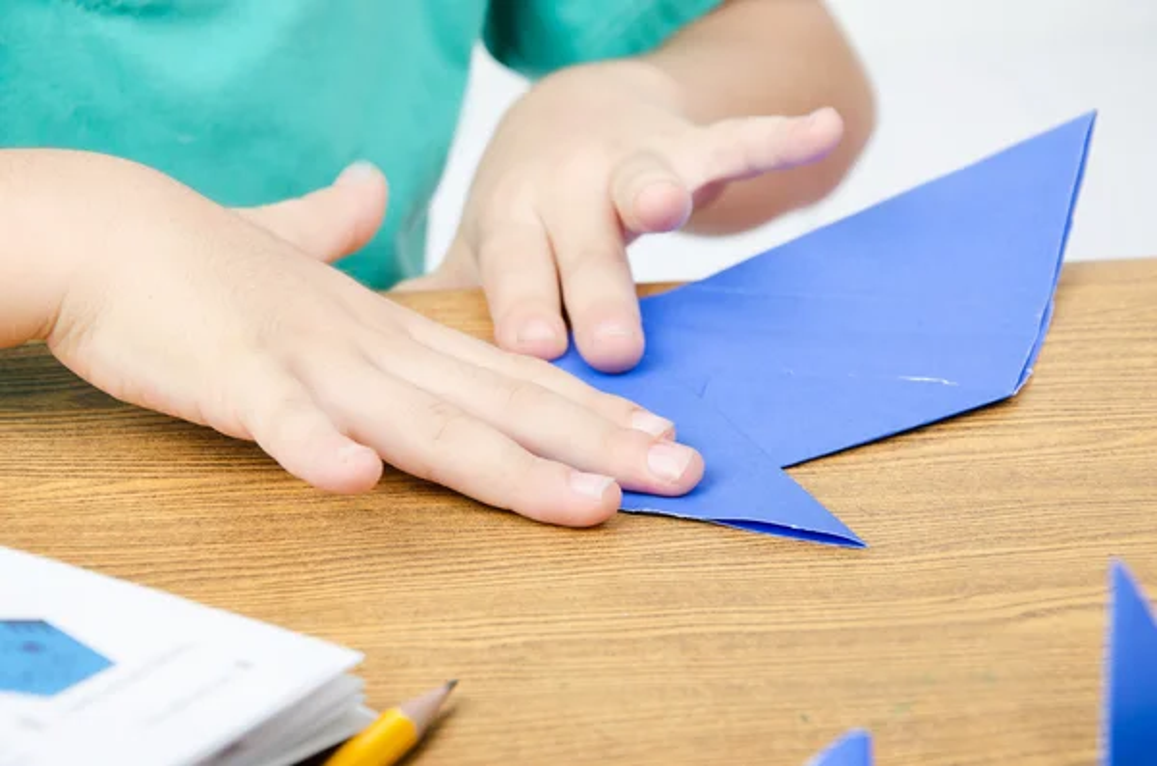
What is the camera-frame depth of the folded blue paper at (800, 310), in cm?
66.1
